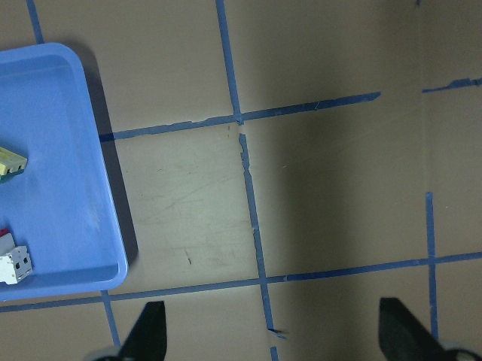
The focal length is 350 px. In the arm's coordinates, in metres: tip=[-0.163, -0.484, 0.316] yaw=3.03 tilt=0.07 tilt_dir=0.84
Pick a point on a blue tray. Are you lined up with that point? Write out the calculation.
Blue tray: pixel (57, 210)
Spot straight below the gripper: (263, 182)
Error right in the picture ≈ -0.296 m
Error up in the picture ≈ -0.036 m
Picture right, in the arm's axes = (cos(yaw), sin(yaw)) = (cos(3.03), sin(3.03)) = (-0.994, 0.111)
Picture up, in the arm's axes = (-sin(yaw), cos(yaw)) = (-0.111, -0.994)
Move = error right * picture right + error up * picture up = -0.296 * (-0.994, 0.111) + (-0.036) * (-0.111, -0.994) = (0.298, 0.003) m
Target = tip + move = (-0.163, -0.484) + (0.298, 0.003) = (0.135, -0.481) m
Distance to move = sqrt(0.298^2 + 0.003^2) = 0.298 m
Lined up (within 0.02 m)? 0.298 >= 0.02, so no
